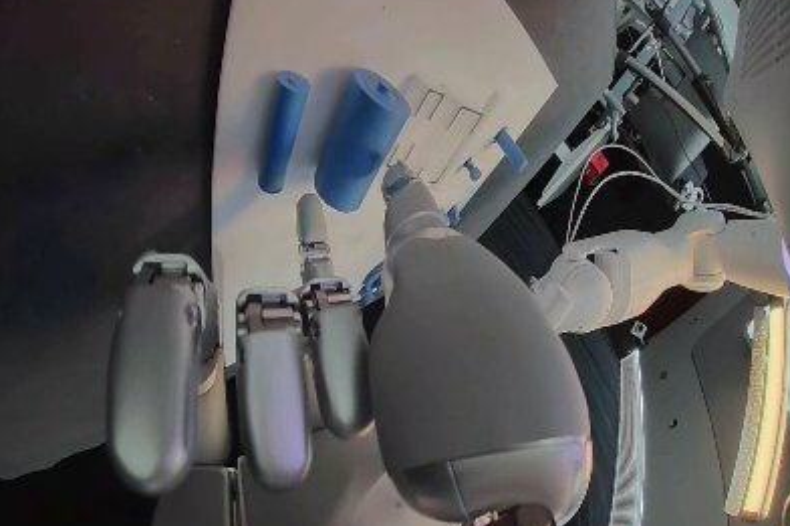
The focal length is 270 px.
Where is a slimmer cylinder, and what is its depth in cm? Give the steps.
Position in the image: (285, 129)
Edge pixels: (270, 193), (295, 72)
Apparent size = √((295 - 270)² + (193 - 72)²) = 124 px
Physical size ≈ 4.9 cm
Depth = focal length · physical size / apparent size = 270 · 4.9 / 124 = 10.7 cm
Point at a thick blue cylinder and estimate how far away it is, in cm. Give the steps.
Position in the image: (357, 142)
Edge pixels: (329, 128), (385, 156)
Apparent size = √((385 - 329)² + (156 - 128)²) = 63 px
Physical size ≈ 3.1 cm
Depth = focal length · physical size / apparent size = 270 · 3.1 / 63 = 13.3 cm
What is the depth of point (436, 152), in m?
0.20
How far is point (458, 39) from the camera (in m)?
0.14
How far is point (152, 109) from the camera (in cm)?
7.7
